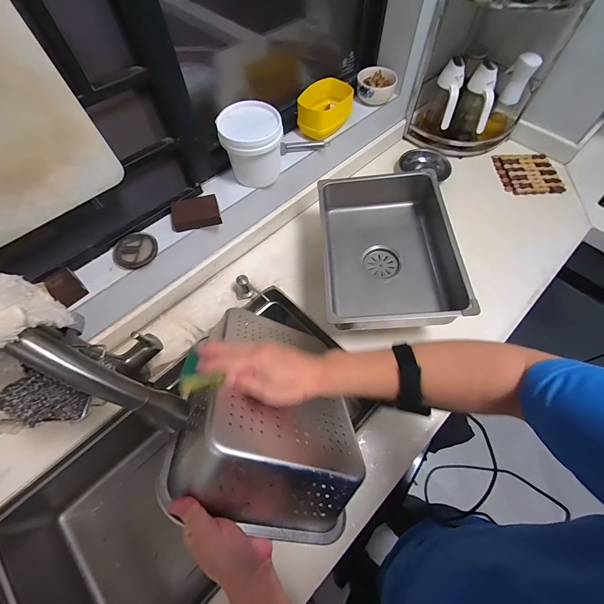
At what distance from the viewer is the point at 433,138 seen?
0.891 meters

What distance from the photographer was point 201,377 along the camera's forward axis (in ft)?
1.266

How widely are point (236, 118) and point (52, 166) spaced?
0.337 m

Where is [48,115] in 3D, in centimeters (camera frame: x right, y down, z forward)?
(-31.6, -23.3, 37.6)

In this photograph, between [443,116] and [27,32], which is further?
[443,116]

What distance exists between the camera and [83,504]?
67.9 centimetres

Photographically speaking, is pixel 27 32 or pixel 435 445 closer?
pixel 27 32

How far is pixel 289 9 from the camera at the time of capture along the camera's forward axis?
53.83 inches

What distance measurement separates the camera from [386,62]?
2.567 ft

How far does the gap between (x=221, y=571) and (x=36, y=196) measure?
52.9 cm

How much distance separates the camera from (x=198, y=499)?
0.327m

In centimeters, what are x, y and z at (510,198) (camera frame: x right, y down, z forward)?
(57.2, -28.6, 82.8)

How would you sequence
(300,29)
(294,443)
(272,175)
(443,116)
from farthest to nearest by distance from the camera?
(300,29) → (443,116) → (272,175) → (294,443)

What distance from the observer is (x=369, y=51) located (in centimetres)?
78.7

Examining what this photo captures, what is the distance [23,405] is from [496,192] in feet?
3.542

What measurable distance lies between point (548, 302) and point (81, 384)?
1.333 meters

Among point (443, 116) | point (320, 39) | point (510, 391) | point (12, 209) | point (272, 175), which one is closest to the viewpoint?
point (510, 391)

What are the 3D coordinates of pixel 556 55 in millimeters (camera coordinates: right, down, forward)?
(627, -608, 744)

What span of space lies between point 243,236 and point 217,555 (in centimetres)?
59.3

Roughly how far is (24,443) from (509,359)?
798mm

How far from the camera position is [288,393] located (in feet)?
1.224

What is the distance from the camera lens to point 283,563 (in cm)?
47.7

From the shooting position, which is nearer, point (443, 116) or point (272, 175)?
point (272, 175)
